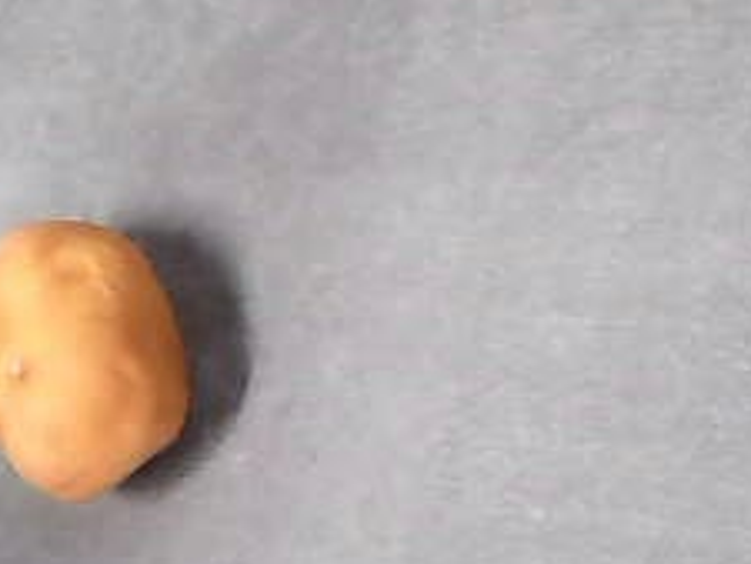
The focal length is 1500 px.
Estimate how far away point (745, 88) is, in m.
0.396
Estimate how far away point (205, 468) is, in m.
0.451
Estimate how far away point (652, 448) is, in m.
0.382
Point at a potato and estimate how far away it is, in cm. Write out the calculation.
Pixel: (75, 342)
Opposite edges: (78, 221), (78, 498)
Apparent size = 498 - 221 = 277 px
Real size ≈ 8.3 cm
Distance from the camera = focal length · real size / apparent size = 1500 · 8.3 / 277 = 44.9 cm
